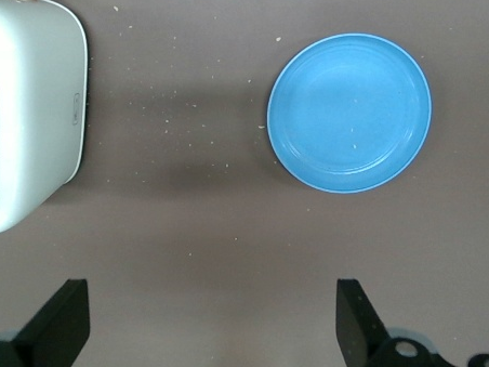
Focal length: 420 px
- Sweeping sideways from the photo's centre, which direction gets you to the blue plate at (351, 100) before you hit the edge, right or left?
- right
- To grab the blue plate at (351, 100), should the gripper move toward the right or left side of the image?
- right
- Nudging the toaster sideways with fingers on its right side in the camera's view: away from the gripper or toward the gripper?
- away from the gripper
